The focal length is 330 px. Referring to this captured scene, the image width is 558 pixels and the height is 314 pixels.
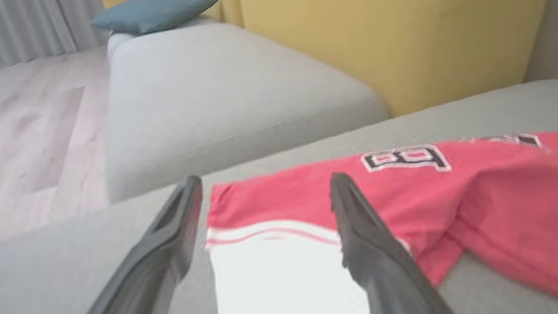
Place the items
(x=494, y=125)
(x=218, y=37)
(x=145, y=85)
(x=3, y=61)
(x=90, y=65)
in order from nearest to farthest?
(x=494, y=125)
(x=145, y=85)
(x=218, y=37)
(x=90, y=65)
(x=3, y=61)

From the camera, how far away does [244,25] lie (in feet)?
4.909

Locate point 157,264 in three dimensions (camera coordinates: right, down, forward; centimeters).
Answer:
(-2.7, 2.4, 7.2)

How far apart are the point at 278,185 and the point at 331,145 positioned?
6.89 inches

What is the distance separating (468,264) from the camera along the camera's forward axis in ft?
0.816

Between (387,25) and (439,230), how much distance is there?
541 mm

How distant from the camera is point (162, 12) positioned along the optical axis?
4.770ft

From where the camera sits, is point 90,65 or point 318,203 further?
point 90,65

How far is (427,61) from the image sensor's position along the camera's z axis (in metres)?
0.625

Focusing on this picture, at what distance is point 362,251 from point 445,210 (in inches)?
7.52

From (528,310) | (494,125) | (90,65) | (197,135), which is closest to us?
(528,310)

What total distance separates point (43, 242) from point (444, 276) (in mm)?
379

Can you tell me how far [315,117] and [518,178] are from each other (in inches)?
15.76

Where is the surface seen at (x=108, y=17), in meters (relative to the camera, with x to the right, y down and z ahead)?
(-0.823, -0.672, 1.520)

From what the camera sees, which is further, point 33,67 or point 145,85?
point 33,67

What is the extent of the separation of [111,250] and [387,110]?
608 millimetres

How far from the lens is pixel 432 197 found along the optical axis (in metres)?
0.246

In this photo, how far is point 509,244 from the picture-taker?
0.757 ft

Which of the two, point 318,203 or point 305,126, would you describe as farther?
point 305,126

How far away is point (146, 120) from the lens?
0.602 metres

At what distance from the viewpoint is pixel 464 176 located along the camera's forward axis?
9.61 inches

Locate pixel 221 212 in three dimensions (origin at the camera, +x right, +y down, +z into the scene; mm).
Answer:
(-48, 47, 274)

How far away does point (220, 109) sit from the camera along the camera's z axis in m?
0.613
